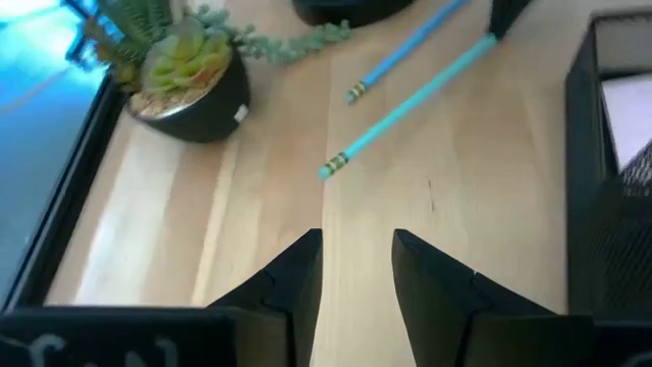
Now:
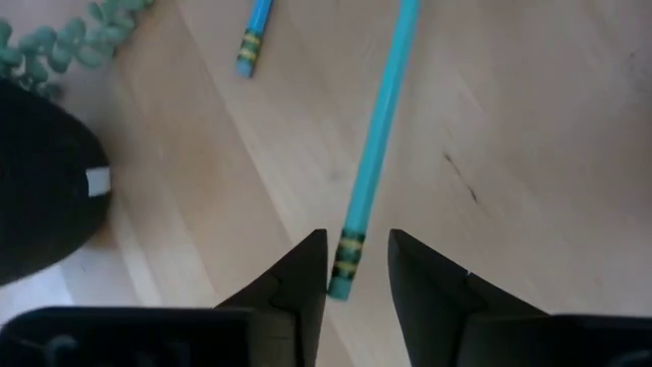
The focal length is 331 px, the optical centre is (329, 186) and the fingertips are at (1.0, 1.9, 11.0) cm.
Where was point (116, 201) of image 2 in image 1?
[238, 131]
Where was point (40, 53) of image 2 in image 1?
[255, 46]
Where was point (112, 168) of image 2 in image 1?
[248, 113]
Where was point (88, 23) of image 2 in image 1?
[283, 44]
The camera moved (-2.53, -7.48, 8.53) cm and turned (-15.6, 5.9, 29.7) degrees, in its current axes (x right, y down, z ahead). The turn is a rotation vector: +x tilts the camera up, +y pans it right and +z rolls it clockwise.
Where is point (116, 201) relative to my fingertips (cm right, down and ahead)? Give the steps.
Match in image 1: (238, 131)
Lens distortion: small
With the camera's turn undone = (238, 131) rotated by (15.6, -5.9, -29.7) degrees = (153, 101)
Parallax in y = 101 - 201 = -100 px
Pixels from centre = 101 - 186 = -85 px
Depth = (focal length * move down - pixels from centre * move ahead) / parallax = (331 * (-7.48) - (-85) * 8.53) / (-100) = (-2475.88 - (-725.05)) / (-100) = -1750.83 / (-100) = 17.5 cm
Right of the camera = (x - centre x) * depth / focal length = (116 - 329) * 17.5 / 331 = -11.3 cm
Down from the camera = (y - centre y) * depth / focal length = (201 - 186) * 17.5 / 331 = 0.8 cm
Offset = (right, down, depth) - fingertips = (-11.3, 0.8, 17.5) - (1.0, 1.9, 11.0) = (-12.3, -1.1, 6.5) cm
Would closing now pinch that exact spot? no
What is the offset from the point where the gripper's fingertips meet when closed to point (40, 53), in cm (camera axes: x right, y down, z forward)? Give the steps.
Match in image 1: (255, 46)
Lens distortion: small
With the camera's turn undone = (255, 46) rotated by (15.6, -5.9, -29.7) degrees = (107, -1)
Parallax in x = 107 - 40 = 67 px
Pixels from centre = 107 - 329 = -222 px
Depth = (focal length * move right - pixels from centre * move ahead) / parallax = (331 * (-2.53) - (-222) * 8.53) / 67 = (-837.43 - (-1893.66)) / 67 = 1056.23 / 67 = 15.8 cm
Right of the camera ~ -14.0 cm
Down from the camera ~ -6.4 cm
Offset = (right, down, depth) - fingertips = (-14.0, -6.4, 15.8) - (1.0, 1.9, 11.0) = (-15.0, -8.3, 4.8) cm
Would closing now pinch that exact spot? no
